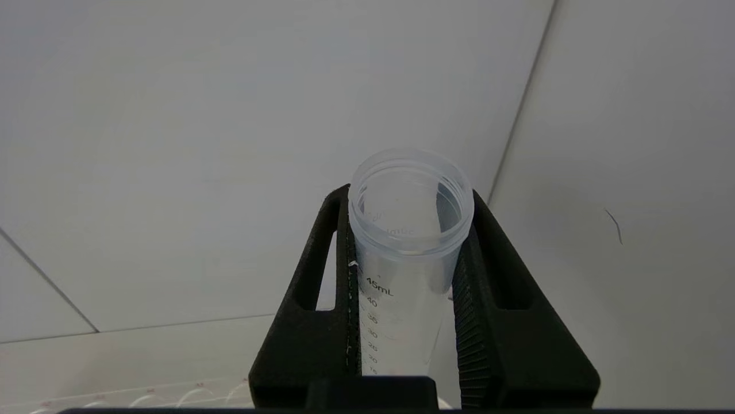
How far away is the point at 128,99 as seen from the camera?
23.6cm

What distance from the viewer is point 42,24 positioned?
0.20 m

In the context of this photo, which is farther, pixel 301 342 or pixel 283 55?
pixel 283 55

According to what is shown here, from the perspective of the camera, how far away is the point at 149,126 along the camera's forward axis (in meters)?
0.25

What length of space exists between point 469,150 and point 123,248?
11.85 inches

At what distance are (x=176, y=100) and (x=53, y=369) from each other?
32.0 cm

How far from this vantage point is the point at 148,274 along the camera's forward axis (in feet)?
1.13

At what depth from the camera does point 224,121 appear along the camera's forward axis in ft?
0.83

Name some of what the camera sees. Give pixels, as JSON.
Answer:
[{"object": "empty clear tube", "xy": [409, 253]}]

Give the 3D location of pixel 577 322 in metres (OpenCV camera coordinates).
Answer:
(0.134, 0.074, 0.235)

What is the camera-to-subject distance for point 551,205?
25.3 cm

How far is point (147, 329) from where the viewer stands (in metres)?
0.40

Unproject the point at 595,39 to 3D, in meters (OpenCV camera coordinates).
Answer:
(0.125, -0.092, 0.204)

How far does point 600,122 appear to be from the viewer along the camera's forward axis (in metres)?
0.20

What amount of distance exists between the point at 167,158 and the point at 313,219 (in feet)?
0.40

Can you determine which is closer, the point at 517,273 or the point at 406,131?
the point at 517,273

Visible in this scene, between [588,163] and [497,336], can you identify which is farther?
[588,163]

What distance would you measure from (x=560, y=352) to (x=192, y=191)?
272 mm
